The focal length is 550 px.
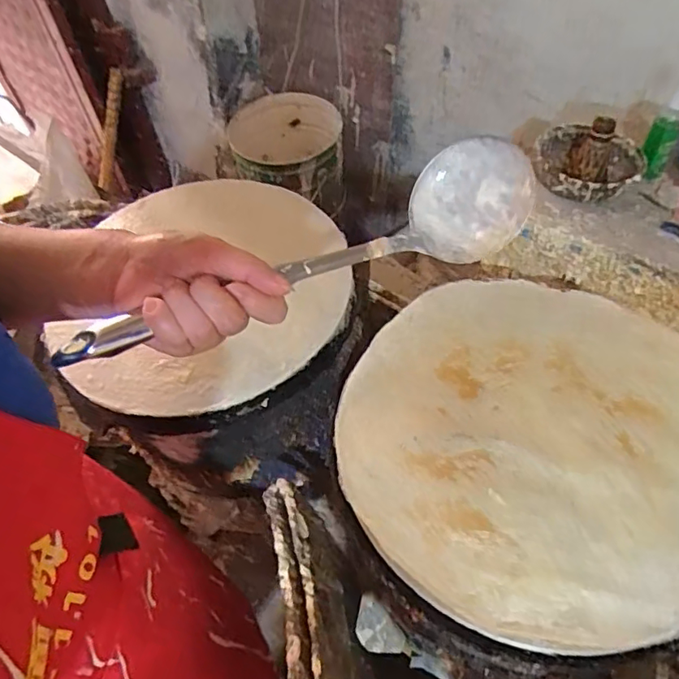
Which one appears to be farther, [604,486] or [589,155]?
[589,155]

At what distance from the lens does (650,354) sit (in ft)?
1.894

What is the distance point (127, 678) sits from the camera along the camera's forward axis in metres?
0.400

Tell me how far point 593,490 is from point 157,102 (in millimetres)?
1825

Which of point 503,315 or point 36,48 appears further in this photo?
point 36,48

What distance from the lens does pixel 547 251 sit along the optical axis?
30.20 inches

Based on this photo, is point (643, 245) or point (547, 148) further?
point (547, 148)

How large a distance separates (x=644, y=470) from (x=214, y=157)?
1649mm

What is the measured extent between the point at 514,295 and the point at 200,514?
1.826ft

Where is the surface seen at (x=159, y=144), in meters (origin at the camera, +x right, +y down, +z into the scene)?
(-0.646, -0.699, 1.975)

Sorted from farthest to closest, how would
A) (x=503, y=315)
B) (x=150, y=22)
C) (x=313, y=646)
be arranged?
(x=150, y=22) > (x=503, y=315) > (x=313, y=646)

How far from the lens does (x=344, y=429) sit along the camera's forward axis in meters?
0.563

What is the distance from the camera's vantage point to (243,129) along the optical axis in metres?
1.732

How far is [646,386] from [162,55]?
5.238 ft

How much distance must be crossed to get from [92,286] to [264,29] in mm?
1496

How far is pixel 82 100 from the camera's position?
5.651ft

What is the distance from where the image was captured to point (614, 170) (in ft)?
2.645

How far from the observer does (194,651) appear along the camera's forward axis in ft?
1.672

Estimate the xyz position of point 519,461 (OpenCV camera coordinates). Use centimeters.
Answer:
(17.0, 11.5, 51.9)

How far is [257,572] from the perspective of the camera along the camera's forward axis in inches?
50.58

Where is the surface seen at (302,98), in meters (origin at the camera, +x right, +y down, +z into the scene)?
(-0.103, -0.671, 1.532)

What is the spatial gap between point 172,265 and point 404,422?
12.02 inches

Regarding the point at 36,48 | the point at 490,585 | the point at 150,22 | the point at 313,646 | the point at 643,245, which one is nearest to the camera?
the point at 490,585
